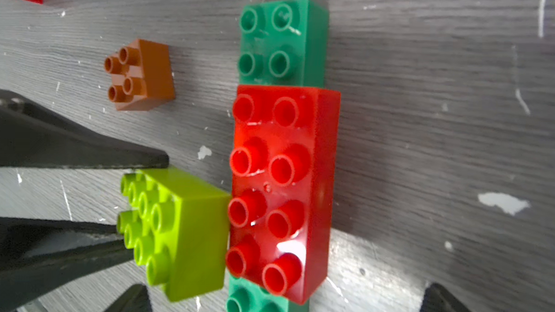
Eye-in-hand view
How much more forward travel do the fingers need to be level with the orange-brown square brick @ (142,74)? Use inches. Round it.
Looks like 4 inches.
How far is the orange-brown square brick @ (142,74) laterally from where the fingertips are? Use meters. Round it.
0.08 meters to the left, more or less.
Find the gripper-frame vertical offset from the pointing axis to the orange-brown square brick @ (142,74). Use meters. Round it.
The gripper should go 0.03 meters up.
